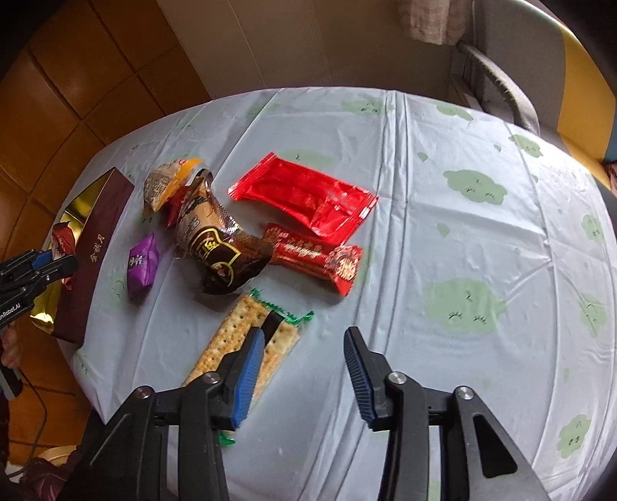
Operator: Kindly provide the distance between the spot at (309, 120) and the spot at (203, 199).
A) 67 millimeters
B) 42 millimeters
C) 167 millimeters
D) 106 millimeters
Robot: C
Operator: Say which is nearer to the lens: the spot at (280, 336) or the spot at (203, 199).
A) the spot at (203, 199)
B) the spot at (280, 336)
Robot: B
Operator: How far does the spot at (284, 114) lie from the point of view of this shot?
A) 534 millimeters
B) 65 millimeters
C) 132 millimeters
D) 265 millimeters
Robot: D
